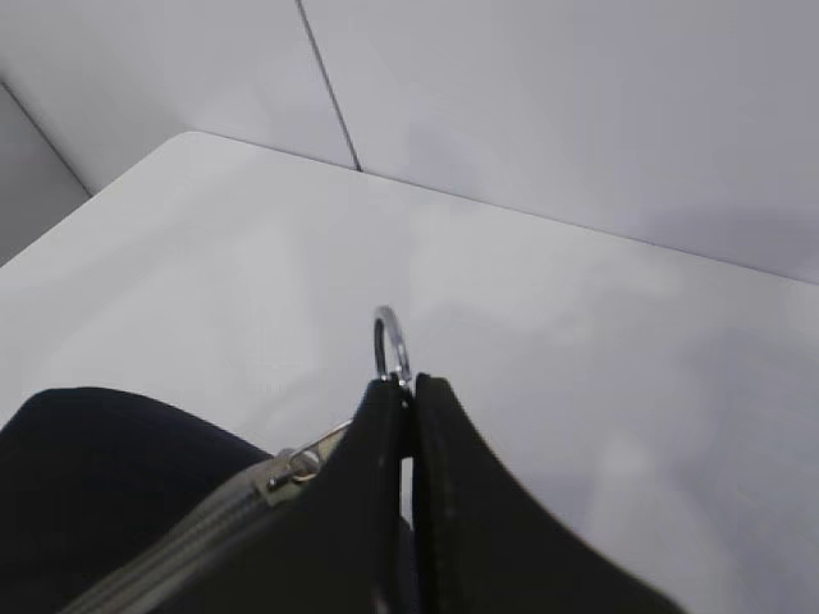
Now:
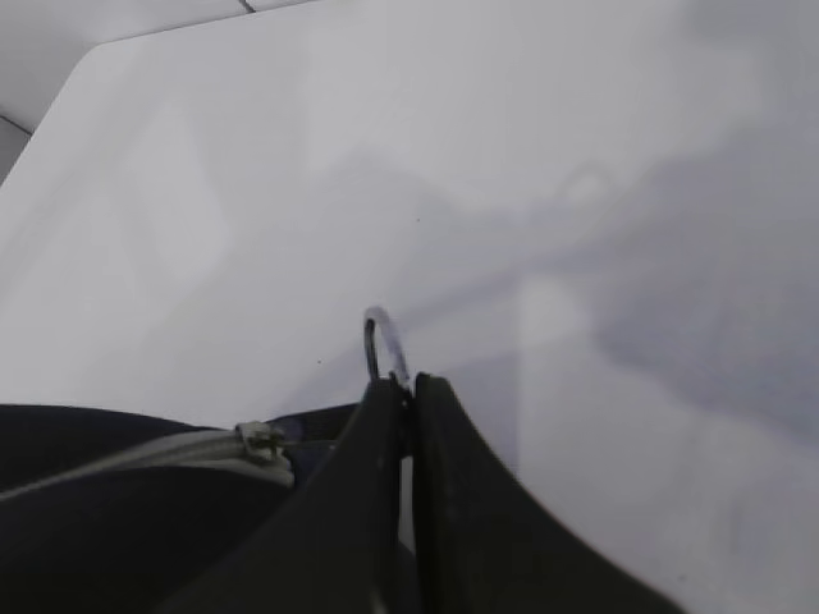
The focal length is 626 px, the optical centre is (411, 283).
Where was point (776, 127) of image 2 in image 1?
[779, 439]
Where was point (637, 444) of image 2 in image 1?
out of view
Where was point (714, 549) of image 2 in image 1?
out of view
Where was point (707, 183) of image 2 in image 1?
[725, 463]
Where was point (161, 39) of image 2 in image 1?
[266, 154]
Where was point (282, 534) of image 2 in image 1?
on the gripper
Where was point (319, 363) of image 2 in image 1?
hidden
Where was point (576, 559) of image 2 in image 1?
on the gripper
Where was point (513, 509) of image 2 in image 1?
on the gripper
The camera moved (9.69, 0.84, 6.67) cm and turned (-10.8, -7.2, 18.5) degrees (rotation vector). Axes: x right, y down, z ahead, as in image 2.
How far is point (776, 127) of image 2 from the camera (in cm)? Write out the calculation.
Same point in image 1: (779, 439)
Lens distortion: small
Corrected for the turn = (779, 439) rotated by (10.8, 7.2, -18.5) degrees = (902, 182)
Shift in x = 902 − 776 = 126 px
Pixels from centre = 902 − 411 = 491 px
Depth = (focal length × move right − pixels from centre × move ahead) ÷ shift = (626 × 9.69 − 491 × 6.67) ÷ 126 = (6065.94 − 3274.97) ÷ 126 = 2790.97 ÷ 126 = 22.2 cm
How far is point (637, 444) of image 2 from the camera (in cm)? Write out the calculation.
Same point in image 1: out of view, so can't triangulate
Depth ≈ 20.4 cm
